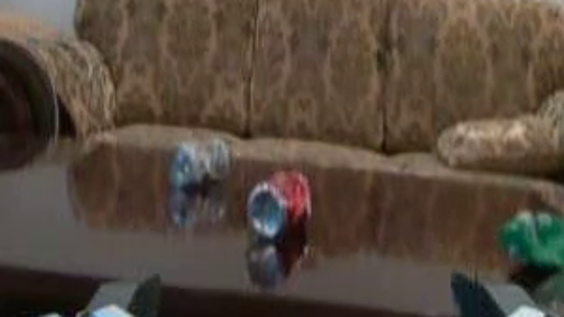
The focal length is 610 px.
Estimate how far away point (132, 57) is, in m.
2.46
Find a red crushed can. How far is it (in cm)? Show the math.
Pixel: (280, 200)
Opposite edges: (248, 206), (310, 206)
Size in the image = 310 - 248 = 62 px
Real size: about 8.7 cm
Depth = focal length * real size / size in the image = 610 * 8.7 / 62 = 85.6 cm
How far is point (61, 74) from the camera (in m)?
1.99
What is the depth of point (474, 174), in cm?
190.2
